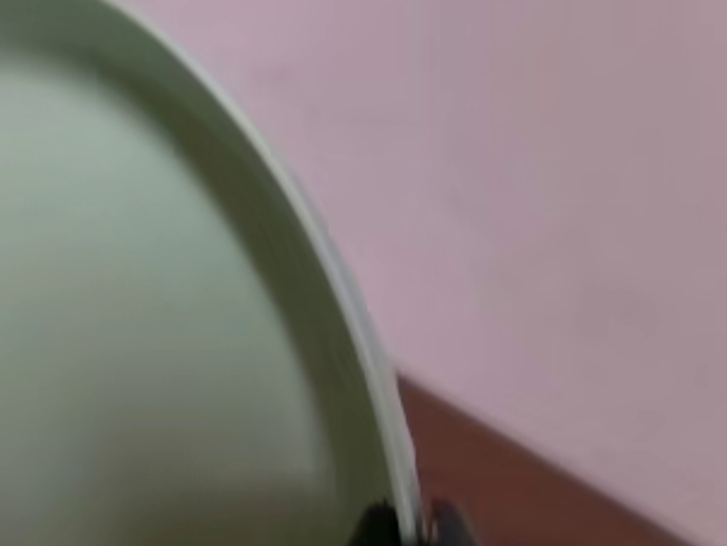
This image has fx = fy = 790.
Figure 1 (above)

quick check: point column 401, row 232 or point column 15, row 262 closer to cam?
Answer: Point column 15, row 262.
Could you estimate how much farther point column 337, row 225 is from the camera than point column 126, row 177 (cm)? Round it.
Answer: It's 39 centimetres farther away.
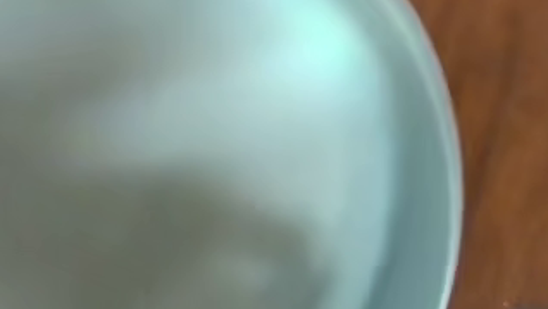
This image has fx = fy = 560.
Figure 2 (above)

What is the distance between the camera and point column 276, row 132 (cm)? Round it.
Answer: About 15 centimetres.
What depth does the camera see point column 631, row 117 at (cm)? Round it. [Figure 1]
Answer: Somewhere near 44 centimetres.
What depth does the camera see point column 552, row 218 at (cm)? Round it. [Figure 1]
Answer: The depth is 48 centimetres.
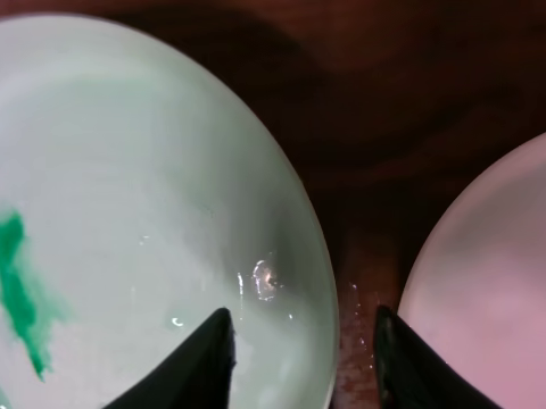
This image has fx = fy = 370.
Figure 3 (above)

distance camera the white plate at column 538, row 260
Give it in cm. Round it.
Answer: Somewhere near 14 centimetres.
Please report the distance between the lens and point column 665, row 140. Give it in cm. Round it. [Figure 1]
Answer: About 44 centimetres.
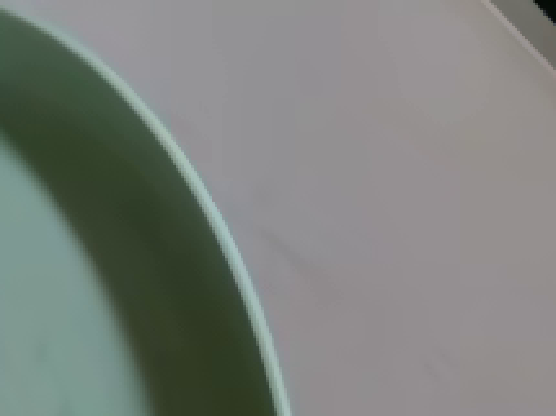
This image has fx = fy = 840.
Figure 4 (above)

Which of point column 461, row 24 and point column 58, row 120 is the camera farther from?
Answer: Looks like point column 461, row 24.
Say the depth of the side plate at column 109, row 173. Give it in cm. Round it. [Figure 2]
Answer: About 16 centimetres.
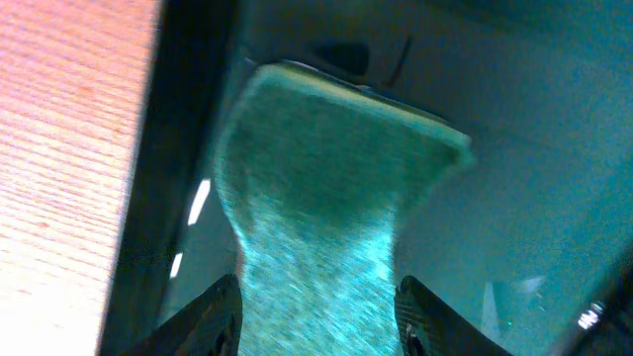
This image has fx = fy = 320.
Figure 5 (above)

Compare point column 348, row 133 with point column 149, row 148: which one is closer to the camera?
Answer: Point column 348, row 133 is closer to the camera.
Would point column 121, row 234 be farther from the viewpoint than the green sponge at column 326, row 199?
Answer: yes
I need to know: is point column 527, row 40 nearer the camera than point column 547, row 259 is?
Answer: yes
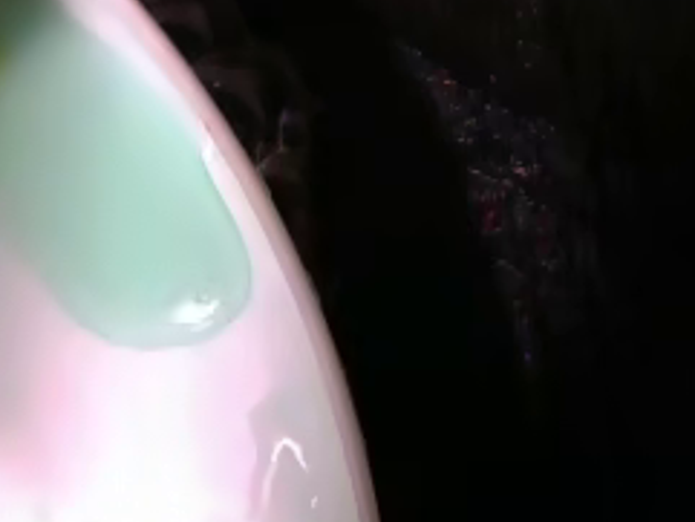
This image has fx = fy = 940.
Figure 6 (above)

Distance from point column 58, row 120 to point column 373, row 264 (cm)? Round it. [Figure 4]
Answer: My estimate is 47 centimetres.
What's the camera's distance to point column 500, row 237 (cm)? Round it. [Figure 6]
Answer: It's about 9 centimetres away.
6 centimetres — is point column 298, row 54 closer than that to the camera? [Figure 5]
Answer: no
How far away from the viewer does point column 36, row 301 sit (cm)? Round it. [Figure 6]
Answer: I'd estimate 10 centimetres.
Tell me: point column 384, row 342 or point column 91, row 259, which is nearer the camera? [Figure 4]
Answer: Point column 91, row 259 is nearer the lens.
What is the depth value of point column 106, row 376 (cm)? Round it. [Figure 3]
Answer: Around 15 centimetres.
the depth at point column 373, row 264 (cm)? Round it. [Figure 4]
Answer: Depth: 59 centimetres.
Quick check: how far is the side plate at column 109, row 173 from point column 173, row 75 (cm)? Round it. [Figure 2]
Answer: Roughly 3 centimetres.
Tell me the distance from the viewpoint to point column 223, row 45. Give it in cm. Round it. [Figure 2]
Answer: Depth: 16 centimetres.
